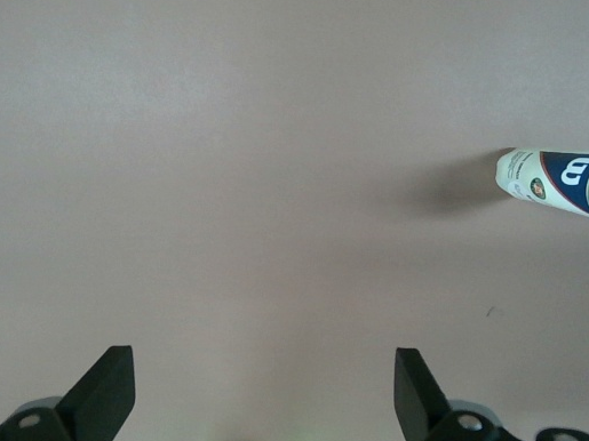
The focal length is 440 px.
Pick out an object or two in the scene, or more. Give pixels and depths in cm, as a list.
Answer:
- tube (574, 181): 47.4 cm

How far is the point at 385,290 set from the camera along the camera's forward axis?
68.6cm

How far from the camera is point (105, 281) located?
0.665m

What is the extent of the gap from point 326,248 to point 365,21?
32.9 cm

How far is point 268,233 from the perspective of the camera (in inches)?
25.99

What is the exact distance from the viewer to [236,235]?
65.9cm

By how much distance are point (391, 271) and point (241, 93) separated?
13.60 inches

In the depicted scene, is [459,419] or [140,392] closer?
[459,419]

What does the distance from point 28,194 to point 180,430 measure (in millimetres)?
435

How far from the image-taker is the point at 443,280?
687 millimetres

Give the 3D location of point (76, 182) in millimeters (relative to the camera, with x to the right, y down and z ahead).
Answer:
(-316, -55, 634)

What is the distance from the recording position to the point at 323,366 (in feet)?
2.320

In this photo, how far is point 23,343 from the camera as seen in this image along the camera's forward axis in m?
0.679

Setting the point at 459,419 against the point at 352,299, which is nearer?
the point at 459,419

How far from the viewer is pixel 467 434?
102mm

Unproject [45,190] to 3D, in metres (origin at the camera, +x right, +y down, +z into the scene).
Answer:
(-0.361, -0.044, 0.634)

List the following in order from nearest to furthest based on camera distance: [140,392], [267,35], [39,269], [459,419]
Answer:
[459,419] → [267,35] → [39,269] → [140,392]

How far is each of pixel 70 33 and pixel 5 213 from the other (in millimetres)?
275
